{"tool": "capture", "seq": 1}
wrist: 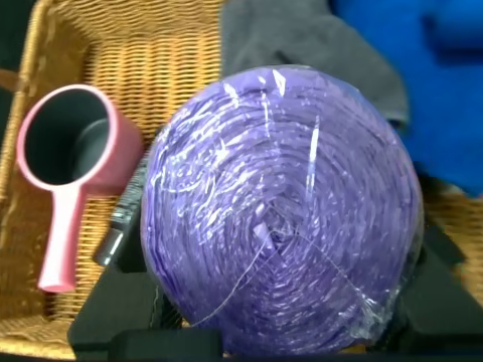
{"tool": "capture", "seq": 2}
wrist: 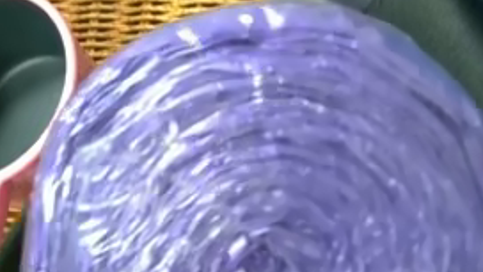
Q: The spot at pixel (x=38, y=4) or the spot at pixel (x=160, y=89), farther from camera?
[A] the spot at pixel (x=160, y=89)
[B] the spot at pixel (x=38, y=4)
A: B
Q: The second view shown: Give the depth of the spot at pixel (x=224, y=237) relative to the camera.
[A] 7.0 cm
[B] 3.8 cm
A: A
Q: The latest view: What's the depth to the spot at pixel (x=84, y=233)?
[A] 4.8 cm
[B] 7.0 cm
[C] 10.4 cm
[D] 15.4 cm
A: B
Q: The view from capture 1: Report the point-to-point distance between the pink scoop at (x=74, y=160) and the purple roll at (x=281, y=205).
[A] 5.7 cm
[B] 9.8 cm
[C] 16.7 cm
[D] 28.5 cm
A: D
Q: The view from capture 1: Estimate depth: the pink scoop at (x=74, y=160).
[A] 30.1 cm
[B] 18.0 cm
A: A
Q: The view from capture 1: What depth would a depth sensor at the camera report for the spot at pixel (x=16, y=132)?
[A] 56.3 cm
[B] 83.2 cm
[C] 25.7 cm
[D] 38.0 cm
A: C
